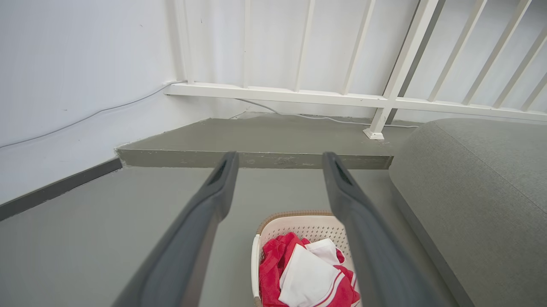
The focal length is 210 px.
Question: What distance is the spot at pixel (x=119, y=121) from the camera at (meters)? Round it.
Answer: Approximately 0.64 metres.

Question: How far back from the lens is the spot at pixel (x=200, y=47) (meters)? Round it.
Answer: Approximately 0.73 metres.

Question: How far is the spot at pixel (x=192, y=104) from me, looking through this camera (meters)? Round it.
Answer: Approximately 0.82 metres.

